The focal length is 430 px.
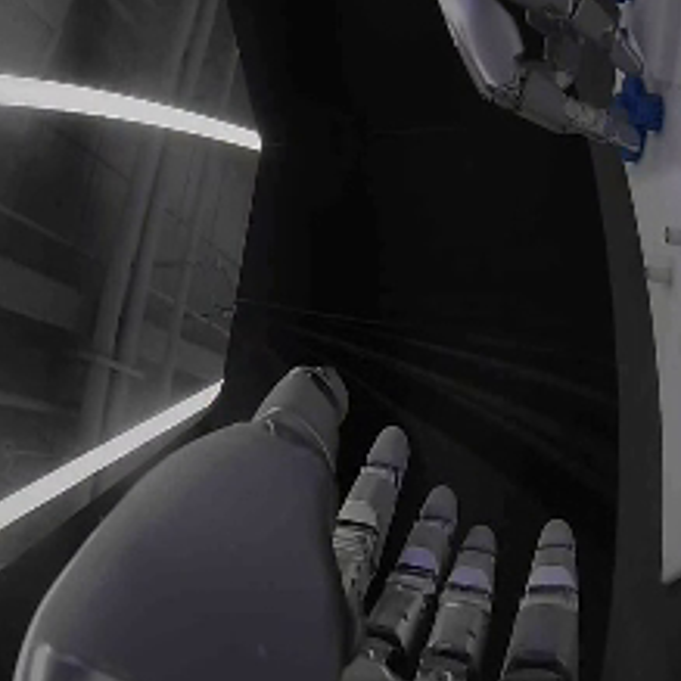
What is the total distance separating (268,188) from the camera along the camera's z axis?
1604 mm

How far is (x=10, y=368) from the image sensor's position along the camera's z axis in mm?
1765

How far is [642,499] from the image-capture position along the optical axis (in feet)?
0.740

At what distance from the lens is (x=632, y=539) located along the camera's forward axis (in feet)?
0.743

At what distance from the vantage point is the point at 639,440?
0.814 feet
